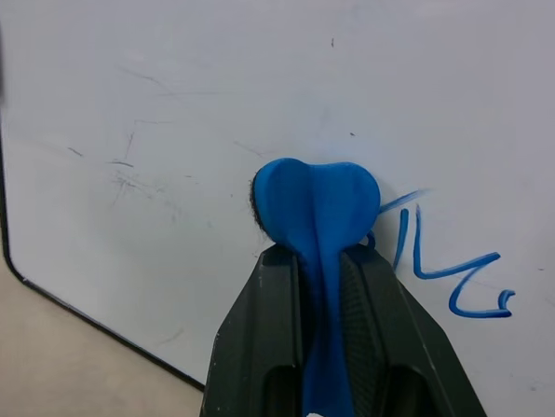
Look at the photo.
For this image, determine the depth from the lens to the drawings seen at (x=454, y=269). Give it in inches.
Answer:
4.0 inches.
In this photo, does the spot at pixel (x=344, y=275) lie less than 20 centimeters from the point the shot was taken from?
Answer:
Yes.
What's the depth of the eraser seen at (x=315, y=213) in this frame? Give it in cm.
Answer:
9.2 centimeters.
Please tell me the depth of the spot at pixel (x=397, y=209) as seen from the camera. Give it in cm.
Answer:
10.3 centimeters.
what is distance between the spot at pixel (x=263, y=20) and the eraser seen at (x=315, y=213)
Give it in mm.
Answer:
53 millimeters.
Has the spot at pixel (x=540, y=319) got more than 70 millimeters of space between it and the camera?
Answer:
Yes.
